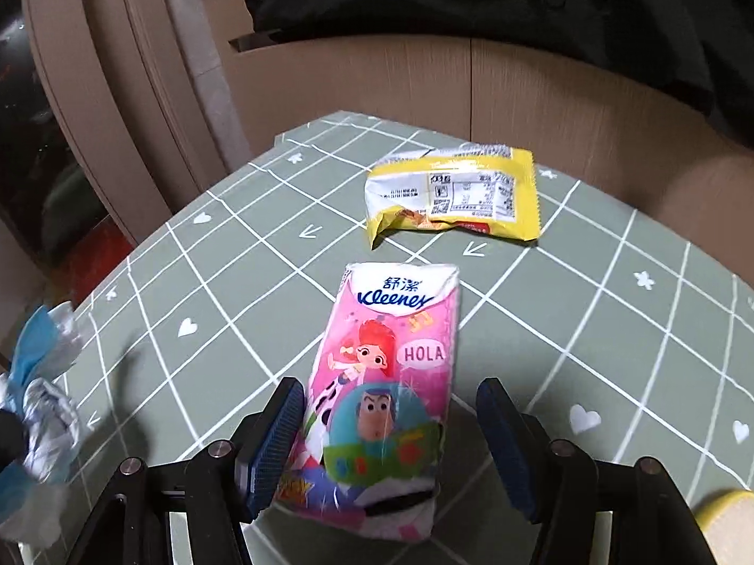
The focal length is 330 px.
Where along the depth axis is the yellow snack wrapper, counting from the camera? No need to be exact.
Maybe 7 in.
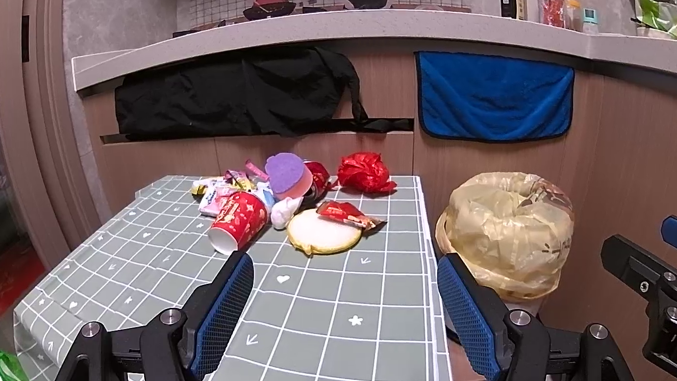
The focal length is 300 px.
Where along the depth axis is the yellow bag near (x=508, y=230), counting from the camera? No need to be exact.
Maybe 15 in.
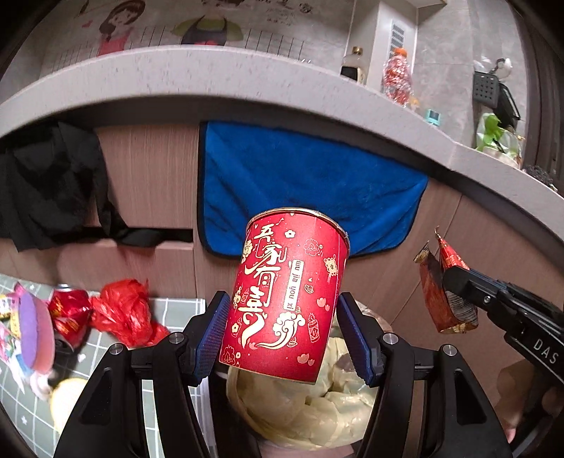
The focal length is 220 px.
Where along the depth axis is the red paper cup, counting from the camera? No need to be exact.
Maybe 4 in.
